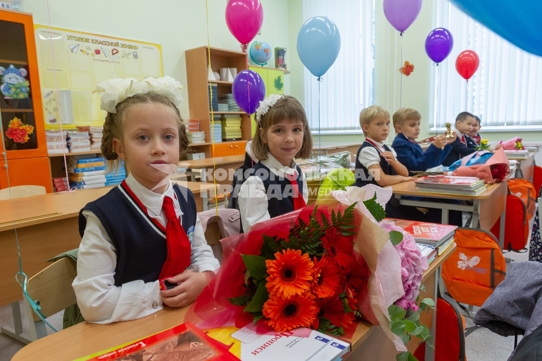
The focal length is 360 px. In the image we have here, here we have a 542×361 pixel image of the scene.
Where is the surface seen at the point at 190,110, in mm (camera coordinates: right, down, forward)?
(-1050, -913, 4752)

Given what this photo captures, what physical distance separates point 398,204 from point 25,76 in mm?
3213

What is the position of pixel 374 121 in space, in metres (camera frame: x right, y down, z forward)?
(0.71, -0.41, 2.55)

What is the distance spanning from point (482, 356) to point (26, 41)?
3924 mm

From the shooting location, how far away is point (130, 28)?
3978 mm

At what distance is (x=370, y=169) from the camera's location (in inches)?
97.7

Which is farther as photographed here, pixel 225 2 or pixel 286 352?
pixel 225 2

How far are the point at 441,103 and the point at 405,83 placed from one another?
62cm

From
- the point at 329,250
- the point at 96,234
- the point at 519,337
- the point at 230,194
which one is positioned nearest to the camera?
the point at 329,250

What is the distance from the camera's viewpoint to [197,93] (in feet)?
15.4

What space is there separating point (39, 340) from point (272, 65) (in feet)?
19.4

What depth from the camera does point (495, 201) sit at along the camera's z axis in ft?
8.05

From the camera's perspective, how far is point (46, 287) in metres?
0.84

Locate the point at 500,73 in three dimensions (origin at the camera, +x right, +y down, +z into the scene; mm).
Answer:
(3063, -1419, 4945)

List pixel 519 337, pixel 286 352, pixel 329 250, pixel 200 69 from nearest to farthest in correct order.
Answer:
pixel 286 352
pixel 329 250
pixel 519 337
pixel 200 69

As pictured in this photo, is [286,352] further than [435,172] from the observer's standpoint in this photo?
No

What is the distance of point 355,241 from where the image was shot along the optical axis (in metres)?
0.66

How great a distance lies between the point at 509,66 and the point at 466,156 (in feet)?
9.35

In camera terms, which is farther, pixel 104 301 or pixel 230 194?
pixel 230 194

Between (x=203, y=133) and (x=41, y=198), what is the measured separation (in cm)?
267

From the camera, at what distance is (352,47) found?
5.94 m

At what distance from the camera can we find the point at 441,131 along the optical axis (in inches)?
217

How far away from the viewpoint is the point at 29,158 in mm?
3115
